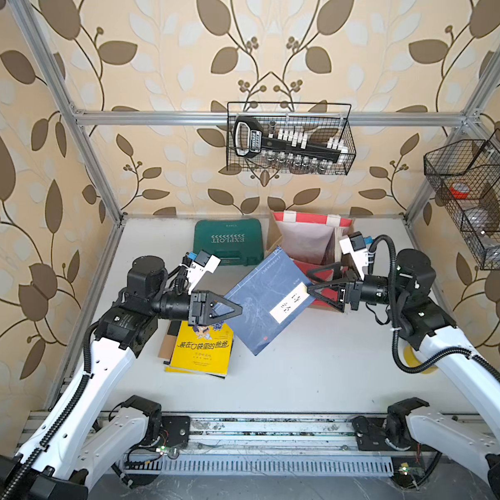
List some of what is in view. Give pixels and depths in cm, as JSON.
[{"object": "aluminium frame", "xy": [82, 118], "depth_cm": 92.4}, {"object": "aluminium base rail", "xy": [240, 443], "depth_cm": 73.7}, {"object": "black socket wrench set", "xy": [288, 146], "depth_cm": 84.5}, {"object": "green plastic tool case", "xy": [239, 241], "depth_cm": 107.8}, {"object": "red tape roll", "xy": [458, 190], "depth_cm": 81.8}, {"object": "black brown cover book", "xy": [166, 349], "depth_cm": 79.1}]
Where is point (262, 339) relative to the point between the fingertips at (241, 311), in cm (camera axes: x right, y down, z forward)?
4.2, 5.5, -0.2
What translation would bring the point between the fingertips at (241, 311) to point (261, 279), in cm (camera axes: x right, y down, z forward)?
4.0, -6.2, 0.8
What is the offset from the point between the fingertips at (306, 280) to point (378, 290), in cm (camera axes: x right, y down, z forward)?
12.9, 1.4, -5.7
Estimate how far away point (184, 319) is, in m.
0.582
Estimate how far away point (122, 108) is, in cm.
94.1
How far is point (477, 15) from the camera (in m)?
0.741
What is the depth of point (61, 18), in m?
0.763
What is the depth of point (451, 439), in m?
0.531
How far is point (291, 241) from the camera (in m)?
0.991
